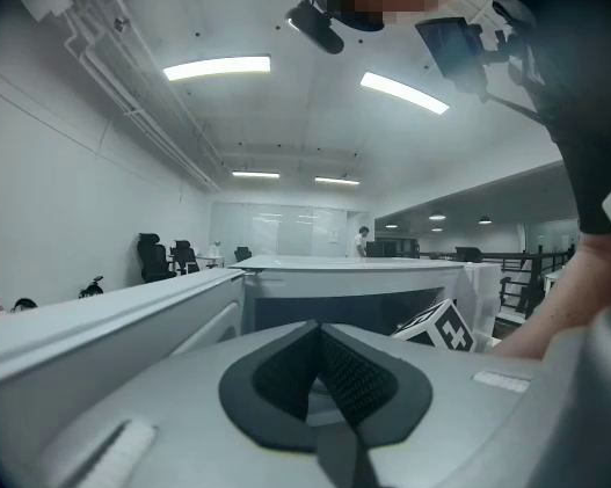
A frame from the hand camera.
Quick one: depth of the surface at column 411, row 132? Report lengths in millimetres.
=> Roughly 3320 millimetres from the viewpoint.
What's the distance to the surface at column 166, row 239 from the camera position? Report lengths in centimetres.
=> It's roughly 358.1 centimetres from the lens.
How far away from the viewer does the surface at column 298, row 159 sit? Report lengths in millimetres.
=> The surface at column 298, row 159 sits about 4915 millimetres away.
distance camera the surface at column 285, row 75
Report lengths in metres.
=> Depth: 2.306 metres.
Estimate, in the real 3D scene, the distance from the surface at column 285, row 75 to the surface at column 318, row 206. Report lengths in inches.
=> Just about 142.8 inches.
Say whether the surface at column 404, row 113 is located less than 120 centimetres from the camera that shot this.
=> No
